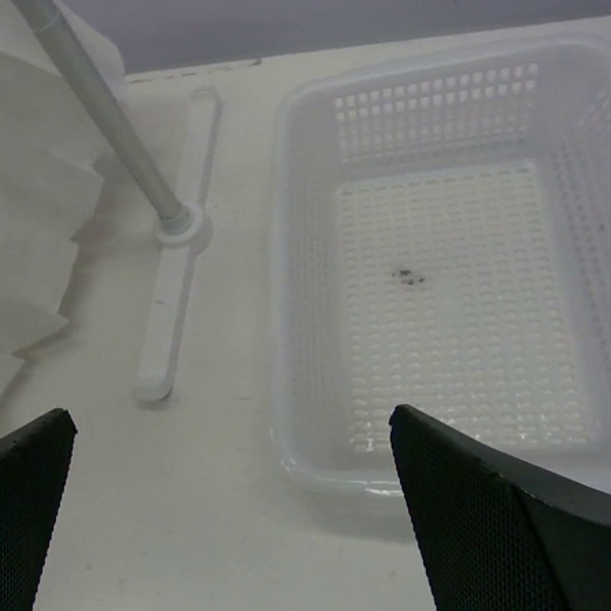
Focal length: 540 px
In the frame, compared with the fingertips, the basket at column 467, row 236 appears higher.
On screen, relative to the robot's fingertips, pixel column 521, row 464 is lower.
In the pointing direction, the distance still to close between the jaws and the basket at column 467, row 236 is 0.29 metres.
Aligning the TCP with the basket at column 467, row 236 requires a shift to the right.
